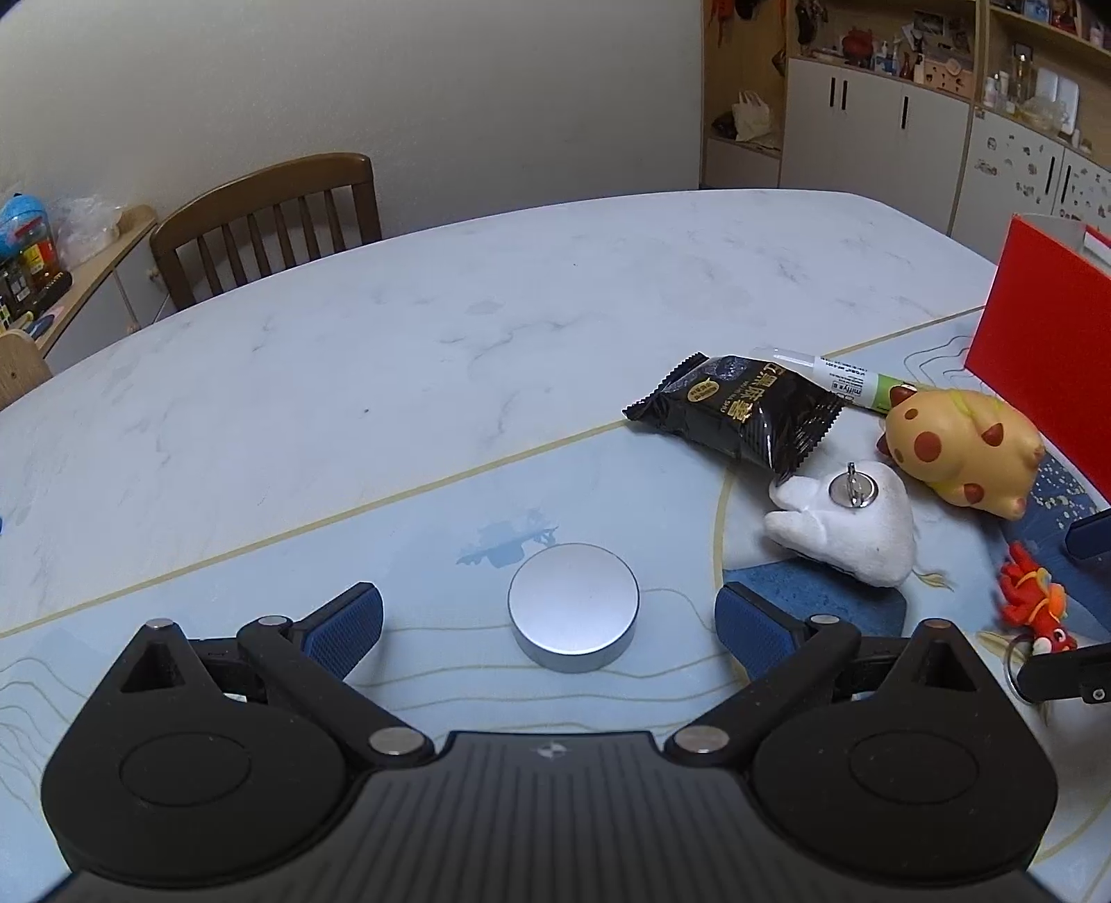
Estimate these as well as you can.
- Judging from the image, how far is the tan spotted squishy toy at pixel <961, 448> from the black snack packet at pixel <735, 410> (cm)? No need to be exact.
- roughly 10 cm
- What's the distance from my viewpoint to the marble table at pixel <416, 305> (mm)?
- roughly 314 mm
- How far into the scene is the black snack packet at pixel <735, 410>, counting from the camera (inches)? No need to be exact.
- roughly 7 in
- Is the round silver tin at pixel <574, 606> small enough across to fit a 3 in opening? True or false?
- true
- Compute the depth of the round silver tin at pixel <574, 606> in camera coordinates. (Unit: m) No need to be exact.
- roughly 0.15 m
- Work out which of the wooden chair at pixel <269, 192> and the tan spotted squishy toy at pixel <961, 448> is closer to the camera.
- the tan spotted squishy toy
